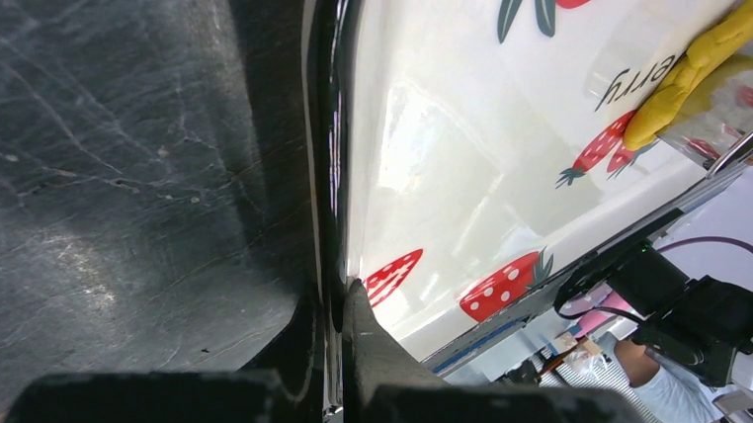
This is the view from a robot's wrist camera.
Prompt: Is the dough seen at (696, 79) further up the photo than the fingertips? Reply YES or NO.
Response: YES.

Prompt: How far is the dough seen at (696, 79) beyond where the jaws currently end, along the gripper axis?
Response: 84 millimeters.

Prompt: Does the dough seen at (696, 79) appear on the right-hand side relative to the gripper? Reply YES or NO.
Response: YES.

